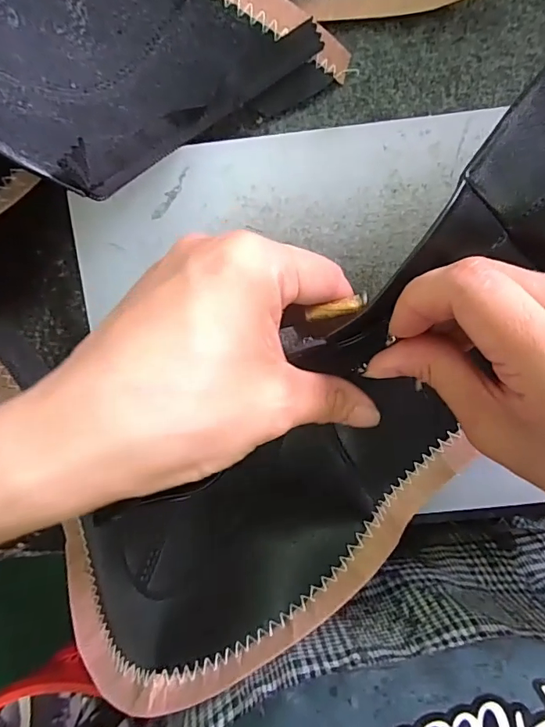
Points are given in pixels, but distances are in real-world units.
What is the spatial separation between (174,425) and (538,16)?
0.876 ft

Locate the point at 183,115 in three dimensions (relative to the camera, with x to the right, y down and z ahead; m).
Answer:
(-0.039, -0.118, 0.225)

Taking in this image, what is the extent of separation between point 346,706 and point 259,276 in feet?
0.551

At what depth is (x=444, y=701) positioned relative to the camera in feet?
0.584

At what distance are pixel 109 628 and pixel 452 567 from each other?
192 mm

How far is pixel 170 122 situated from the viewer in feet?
0.734

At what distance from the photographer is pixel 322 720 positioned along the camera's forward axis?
18.1cm

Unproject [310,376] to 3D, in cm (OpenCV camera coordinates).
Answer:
(1.6, 0.4, 17.0)

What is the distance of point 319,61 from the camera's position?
0.744 ft

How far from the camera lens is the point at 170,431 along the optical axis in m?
0.132

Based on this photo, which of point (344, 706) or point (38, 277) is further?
point (38, 277)

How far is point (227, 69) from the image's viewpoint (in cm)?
22.2

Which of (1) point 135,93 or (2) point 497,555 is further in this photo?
(2) point 497,555

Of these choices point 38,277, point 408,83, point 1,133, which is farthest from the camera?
point 38,277

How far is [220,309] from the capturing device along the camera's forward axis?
0.452 feet

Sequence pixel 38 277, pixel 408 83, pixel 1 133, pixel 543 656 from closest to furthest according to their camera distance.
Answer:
1. pixel 1 133
2. pixel 543 656
3. pixel 408 83
4. pixel 38 277

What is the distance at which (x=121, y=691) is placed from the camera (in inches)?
9.34

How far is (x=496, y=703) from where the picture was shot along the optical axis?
0.173 m

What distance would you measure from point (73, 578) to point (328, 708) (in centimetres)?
16.4

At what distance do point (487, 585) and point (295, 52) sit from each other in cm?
30.3

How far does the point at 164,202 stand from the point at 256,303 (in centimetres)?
12.0

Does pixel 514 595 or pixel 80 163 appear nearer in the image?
pixel 80 163

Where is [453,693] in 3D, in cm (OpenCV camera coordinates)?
(7.3, 13.0, 18.1)
